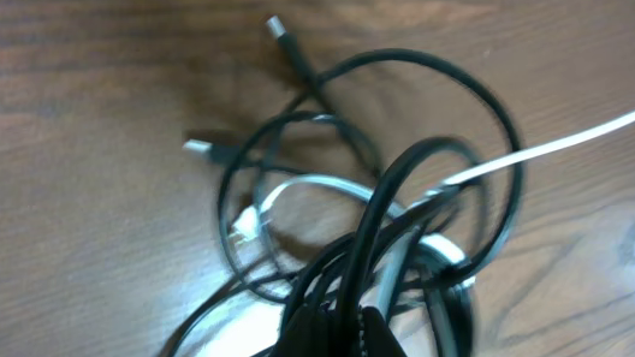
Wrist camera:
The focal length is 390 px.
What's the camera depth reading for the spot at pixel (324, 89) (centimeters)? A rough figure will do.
24 cm
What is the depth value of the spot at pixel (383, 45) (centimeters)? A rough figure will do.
25 cm
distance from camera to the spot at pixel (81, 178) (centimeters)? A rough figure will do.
21 cm
